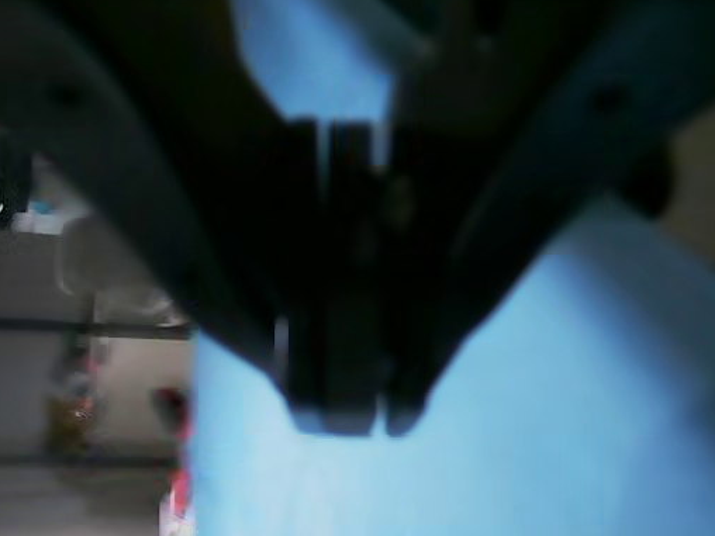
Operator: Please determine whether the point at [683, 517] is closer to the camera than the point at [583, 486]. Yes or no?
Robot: yes
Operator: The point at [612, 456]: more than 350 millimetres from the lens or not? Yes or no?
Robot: no
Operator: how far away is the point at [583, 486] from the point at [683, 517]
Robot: 30 millimetres
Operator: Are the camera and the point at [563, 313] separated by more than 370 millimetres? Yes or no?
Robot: no
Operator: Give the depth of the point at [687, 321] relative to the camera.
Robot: 163 millimetres
